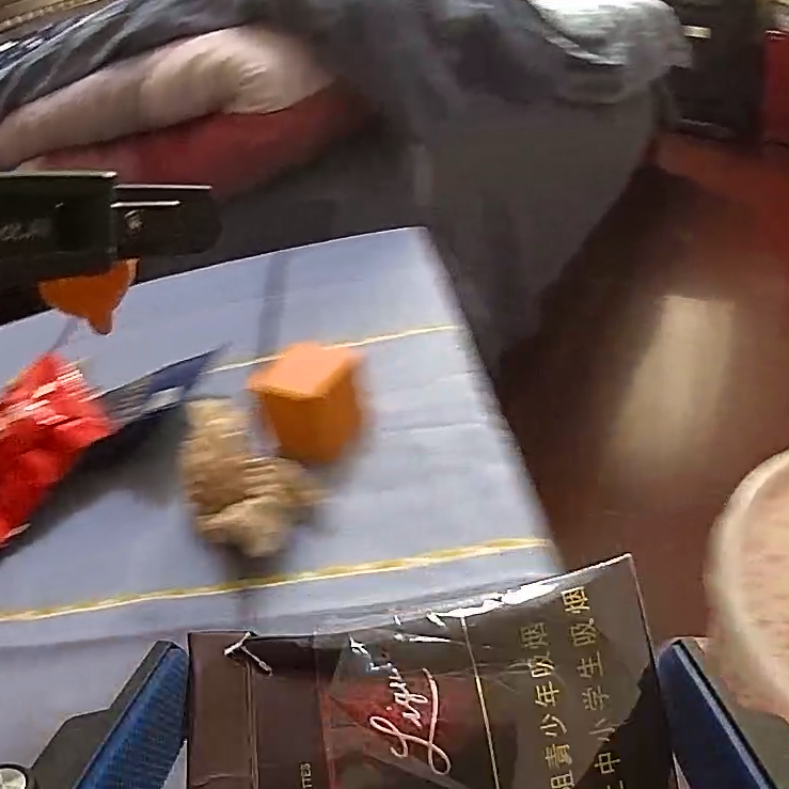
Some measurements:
> More than 0.7 inches wide: is that true of the orange block located at (310,394)?
yep
> The dark wrapper located at (487,741) to the orange block located at (310,394), how far?
7.1 inches
> Which is farther away in this picture, the dark wrapper or the orange block located at (310,394)?
the orange block
